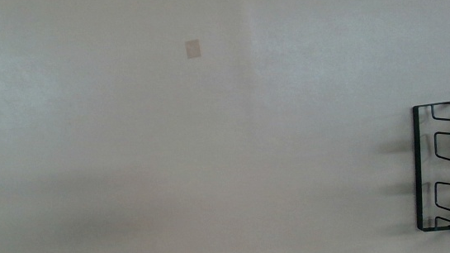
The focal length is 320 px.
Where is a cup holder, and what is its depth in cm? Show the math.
Pixel: (432, 166)
Edges: (433, 103), (433, 231)
Apparent span = 231 - 103 = 128 px
Real span ≈ 22.7 cm
Depth = focal length · real span / apparent span = 320 · 22.7 / 128 = 56.8 cm
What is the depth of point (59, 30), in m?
0.55
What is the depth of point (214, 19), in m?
0.54
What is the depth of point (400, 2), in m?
0.53
